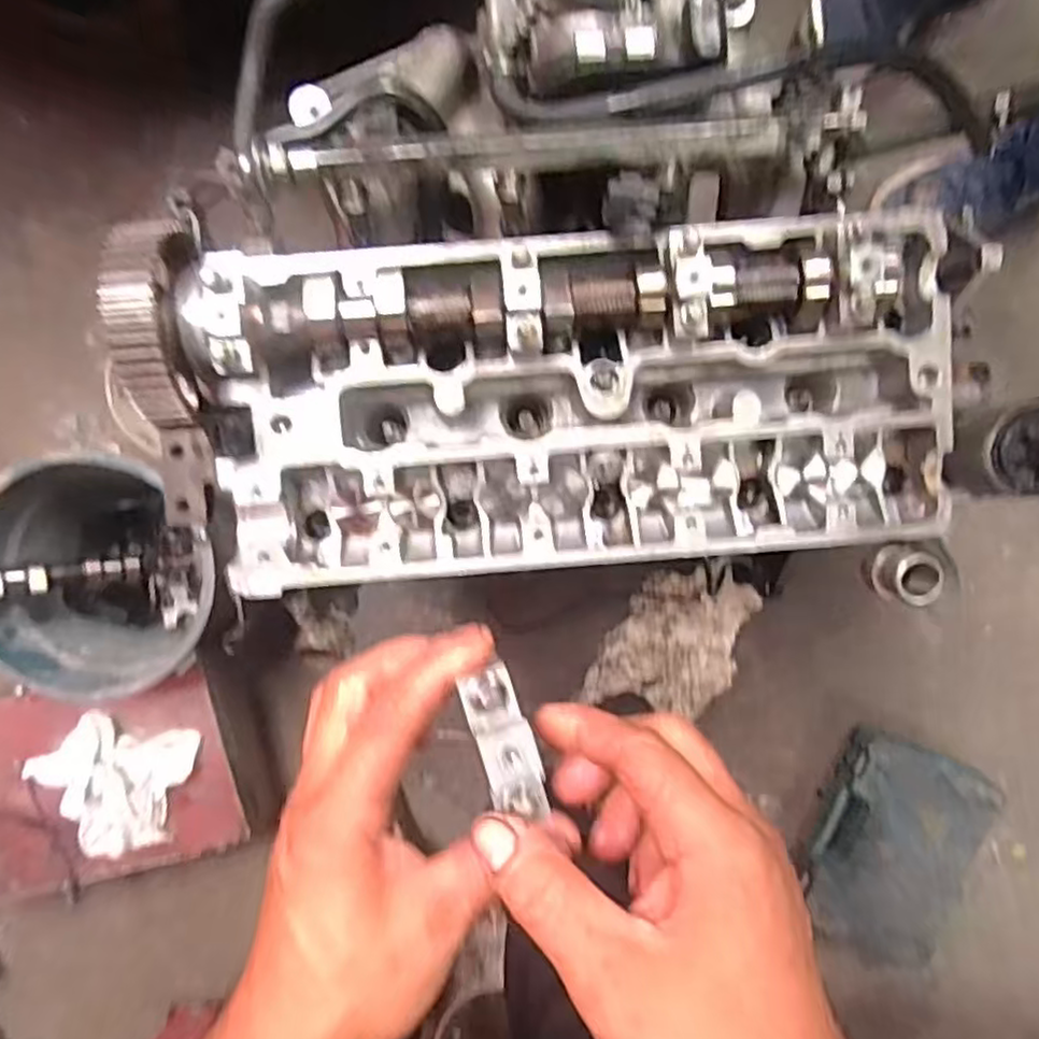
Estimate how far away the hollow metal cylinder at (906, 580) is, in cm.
44.4
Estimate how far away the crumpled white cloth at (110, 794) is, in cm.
87.7
